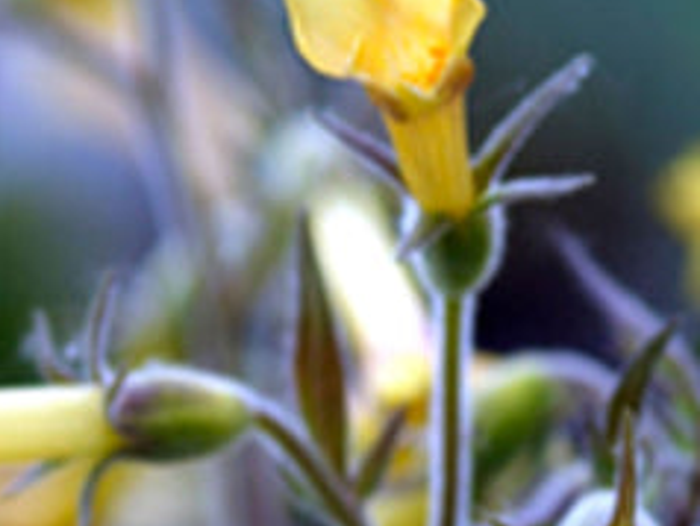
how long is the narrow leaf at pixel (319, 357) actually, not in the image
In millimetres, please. approx. 13 millimeters
